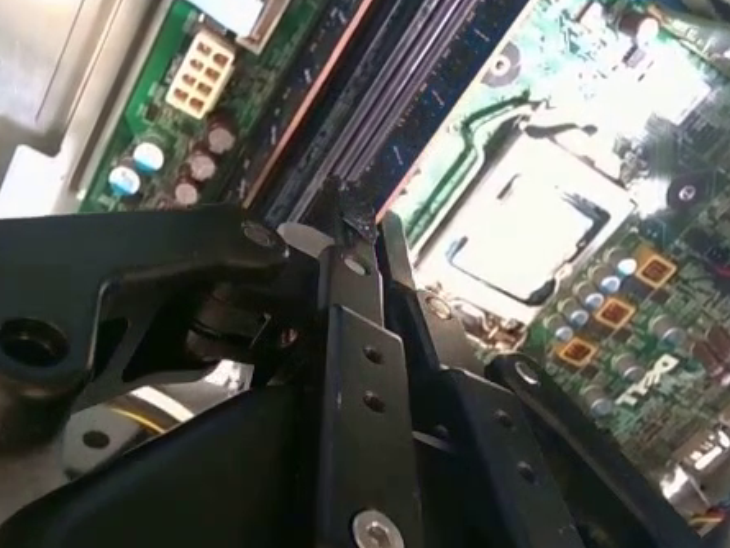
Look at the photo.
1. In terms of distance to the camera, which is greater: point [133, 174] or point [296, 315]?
point [133, 174]
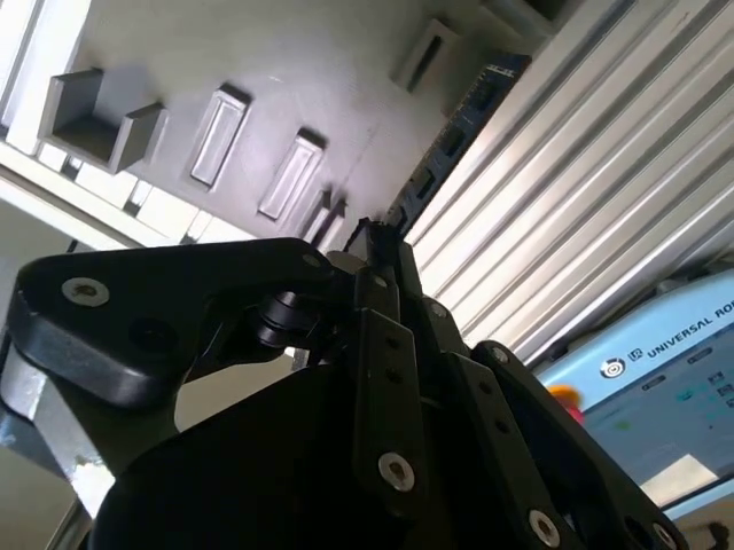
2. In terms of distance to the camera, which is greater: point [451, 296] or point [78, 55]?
point [451, 296]
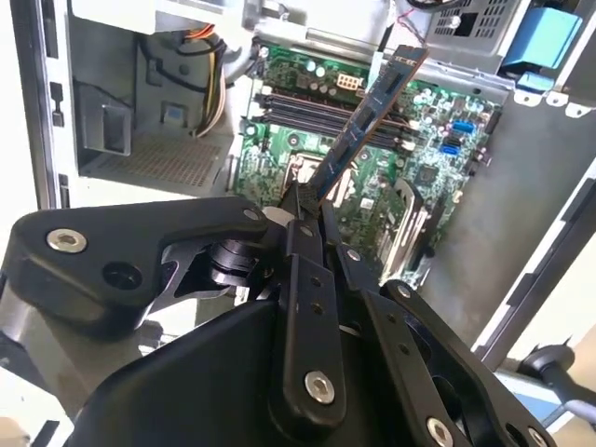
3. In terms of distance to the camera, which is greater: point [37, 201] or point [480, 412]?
point [37, 201]
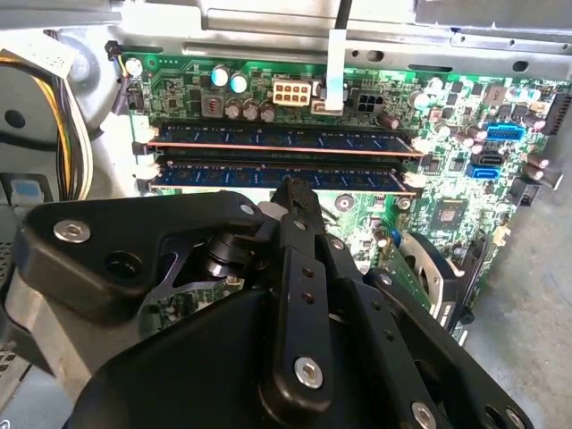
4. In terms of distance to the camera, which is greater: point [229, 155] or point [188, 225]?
point [229, 155]
